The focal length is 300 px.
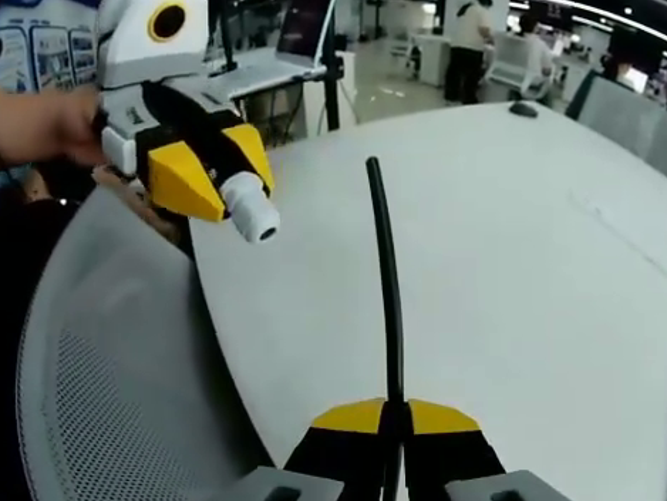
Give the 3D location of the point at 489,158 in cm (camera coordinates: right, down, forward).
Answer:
(30.6, -18.7, 52.3)

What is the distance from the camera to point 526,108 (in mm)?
747

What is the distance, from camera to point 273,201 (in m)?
0.46

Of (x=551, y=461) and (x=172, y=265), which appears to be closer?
(x=551, y=461)

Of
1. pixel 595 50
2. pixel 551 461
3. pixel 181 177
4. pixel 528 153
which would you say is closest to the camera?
pixel 181 177

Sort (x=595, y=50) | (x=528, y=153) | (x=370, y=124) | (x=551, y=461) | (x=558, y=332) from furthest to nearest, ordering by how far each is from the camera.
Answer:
(x=595, y=50)
(x=370, y=124)
(x=528, y=153)
(x=558, y=332)
(x=551, y=461)

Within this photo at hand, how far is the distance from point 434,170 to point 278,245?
301mm

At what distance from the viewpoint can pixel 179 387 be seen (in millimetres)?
239

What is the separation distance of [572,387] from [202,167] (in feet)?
1.11

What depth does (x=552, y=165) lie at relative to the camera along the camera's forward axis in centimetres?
50.1

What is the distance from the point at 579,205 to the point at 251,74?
74.8cm

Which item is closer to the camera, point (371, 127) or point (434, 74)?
point (371, 127)

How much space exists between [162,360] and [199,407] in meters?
0.06

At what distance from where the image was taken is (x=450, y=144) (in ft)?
1.87

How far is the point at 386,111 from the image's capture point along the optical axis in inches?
114.91

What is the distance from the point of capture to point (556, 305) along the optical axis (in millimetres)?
269

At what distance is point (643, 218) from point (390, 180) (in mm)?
537

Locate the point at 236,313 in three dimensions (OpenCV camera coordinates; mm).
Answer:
(-107, 68, 314)

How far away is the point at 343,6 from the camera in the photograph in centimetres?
412.3

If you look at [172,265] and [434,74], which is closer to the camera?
[172,265]

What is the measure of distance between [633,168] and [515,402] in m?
0.84

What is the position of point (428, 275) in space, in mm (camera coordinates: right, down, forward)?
(106, 28, 324)

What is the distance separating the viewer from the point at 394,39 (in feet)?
13.76
